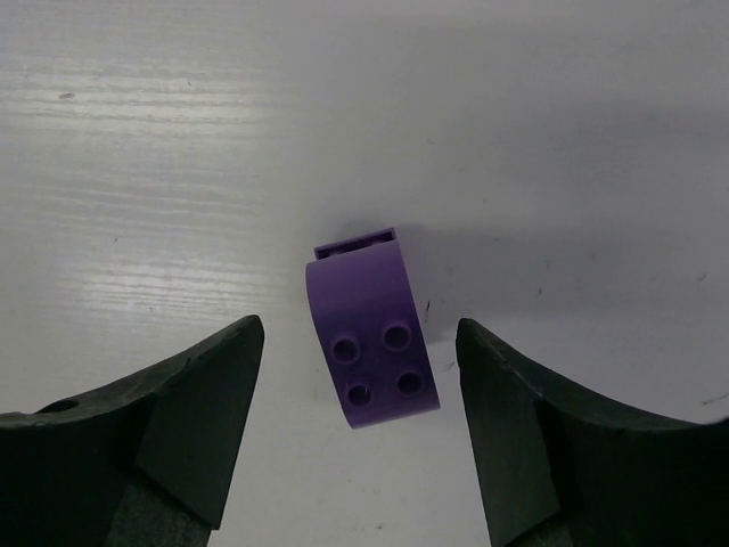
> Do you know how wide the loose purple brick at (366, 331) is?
0.030 m
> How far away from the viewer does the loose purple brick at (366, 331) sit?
0.137 m
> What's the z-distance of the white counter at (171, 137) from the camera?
0.172 m
